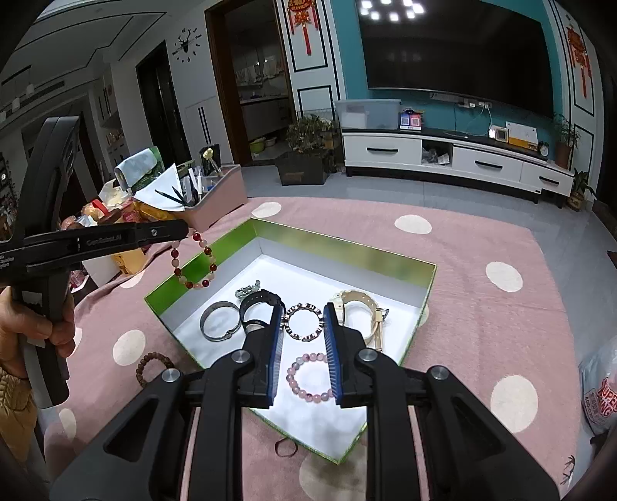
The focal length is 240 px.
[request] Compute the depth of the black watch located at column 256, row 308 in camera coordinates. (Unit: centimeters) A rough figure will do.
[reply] 31 cm
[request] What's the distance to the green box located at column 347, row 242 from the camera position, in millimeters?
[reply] 275 mm
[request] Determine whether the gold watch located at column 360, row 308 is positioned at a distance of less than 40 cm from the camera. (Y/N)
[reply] Y
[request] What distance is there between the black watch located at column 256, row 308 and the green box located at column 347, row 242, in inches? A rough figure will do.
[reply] 6 in
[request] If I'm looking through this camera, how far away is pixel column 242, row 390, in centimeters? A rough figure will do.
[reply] 7 cm
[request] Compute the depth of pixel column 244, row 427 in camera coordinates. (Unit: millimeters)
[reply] 178 mm
